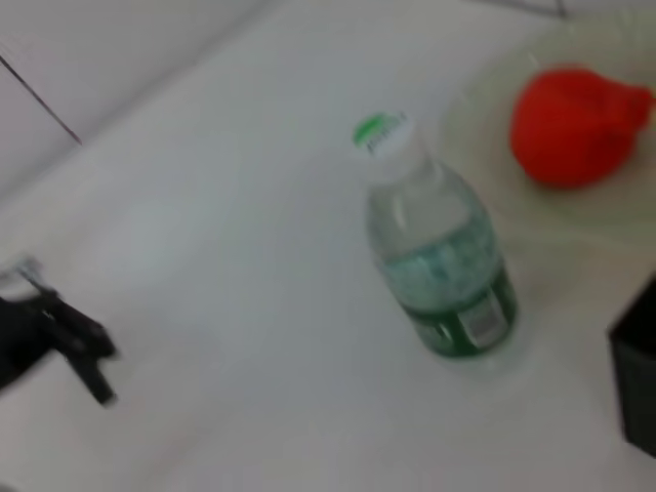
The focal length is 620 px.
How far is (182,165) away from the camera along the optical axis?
660 mm

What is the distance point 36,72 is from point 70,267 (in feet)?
0.88

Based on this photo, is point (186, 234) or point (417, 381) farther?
point (186, 234)

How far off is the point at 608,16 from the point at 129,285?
1.453 ft

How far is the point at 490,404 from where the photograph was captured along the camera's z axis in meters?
0.35

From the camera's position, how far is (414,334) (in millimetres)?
399

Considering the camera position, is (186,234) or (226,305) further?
(186,234)

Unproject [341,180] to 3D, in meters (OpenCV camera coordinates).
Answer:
(0.006, -0.057, 0.535)

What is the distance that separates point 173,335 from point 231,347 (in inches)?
2.41

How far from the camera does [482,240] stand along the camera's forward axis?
29.1 cm

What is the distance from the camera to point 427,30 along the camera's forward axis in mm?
638

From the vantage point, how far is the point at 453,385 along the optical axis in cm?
36.5

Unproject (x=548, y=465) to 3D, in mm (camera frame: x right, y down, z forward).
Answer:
(108, 110, 316)

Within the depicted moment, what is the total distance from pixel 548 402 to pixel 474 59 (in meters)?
0.35

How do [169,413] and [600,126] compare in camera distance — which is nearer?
[600,126]

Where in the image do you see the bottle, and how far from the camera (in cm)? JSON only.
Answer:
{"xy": [439, 250], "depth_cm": 28.4}

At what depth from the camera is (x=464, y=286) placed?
0.974 feet

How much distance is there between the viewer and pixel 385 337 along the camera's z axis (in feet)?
1.33
